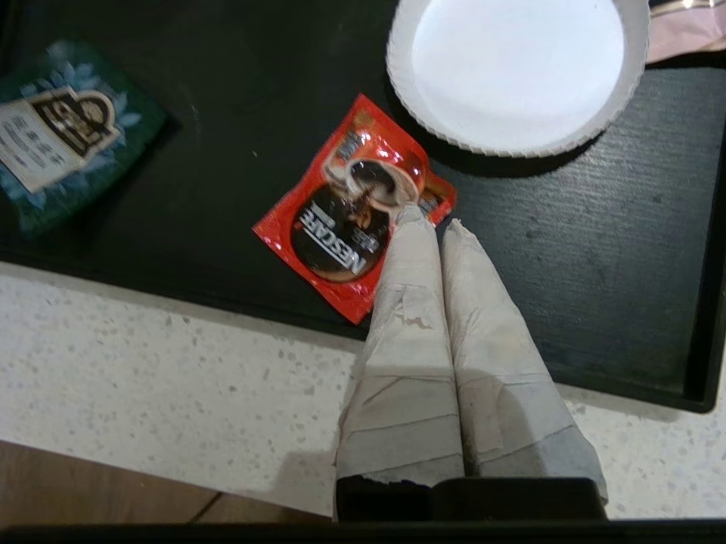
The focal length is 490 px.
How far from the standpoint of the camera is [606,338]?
0.19 metres

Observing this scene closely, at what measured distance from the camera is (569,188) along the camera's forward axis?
197mm

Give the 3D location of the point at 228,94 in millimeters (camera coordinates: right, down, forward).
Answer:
(-64, -84, 235)

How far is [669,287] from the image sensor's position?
0.607ft

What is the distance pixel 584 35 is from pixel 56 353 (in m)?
0.28

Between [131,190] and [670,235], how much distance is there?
0.789ft

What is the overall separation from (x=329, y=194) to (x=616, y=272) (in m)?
0.12

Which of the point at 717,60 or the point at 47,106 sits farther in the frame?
the point at 47,106

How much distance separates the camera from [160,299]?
23.6cm

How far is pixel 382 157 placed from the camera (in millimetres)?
205

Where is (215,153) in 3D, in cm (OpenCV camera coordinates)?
(-6.9, -5.6, 23.4)

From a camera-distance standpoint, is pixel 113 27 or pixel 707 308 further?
pixel 113 27

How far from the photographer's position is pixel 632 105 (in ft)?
0.64

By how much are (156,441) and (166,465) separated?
1.2cm

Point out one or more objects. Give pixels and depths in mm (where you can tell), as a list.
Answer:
- pink packet [705,18]
- black kettle tray [591,264]: 192 mm
- small red foil sachet [354,231]: 207 mm

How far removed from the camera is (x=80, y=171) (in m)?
0.23

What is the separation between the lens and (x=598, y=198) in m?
0.19
